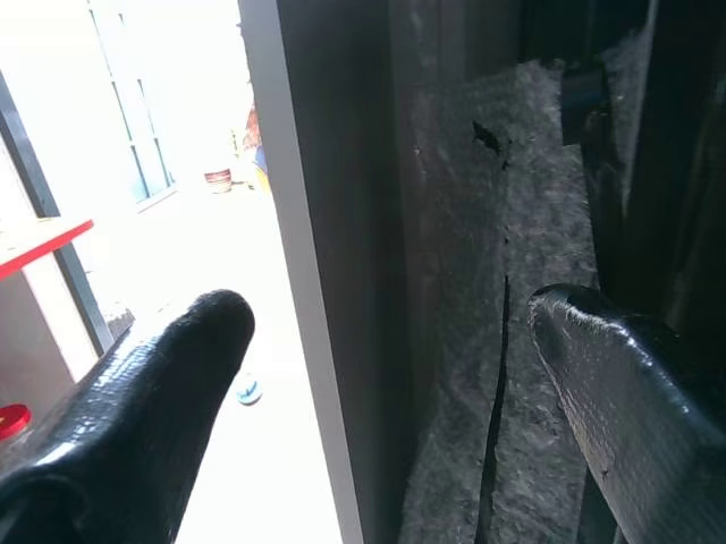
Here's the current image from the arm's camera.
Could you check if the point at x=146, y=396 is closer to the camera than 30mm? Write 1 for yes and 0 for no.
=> 0
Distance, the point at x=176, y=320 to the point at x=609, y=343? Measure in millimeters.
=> Looks like 72mm.
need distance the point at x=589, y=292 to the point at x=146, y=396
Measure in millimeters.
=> Roughly 80mm in a straight line.
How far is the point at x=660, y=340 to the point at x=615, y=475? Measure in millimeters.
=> It comes to 23mm.
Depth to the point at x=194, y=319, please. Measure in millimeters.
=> I'd say 82mm.
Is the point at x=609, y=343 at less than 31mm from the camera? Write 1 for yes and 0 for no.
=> 0
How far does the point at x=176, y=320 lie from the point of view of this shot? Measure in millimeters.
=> I'd estimate 80mm.
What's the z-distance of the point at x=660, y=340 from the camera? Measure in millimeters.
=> I'd say 68mm.
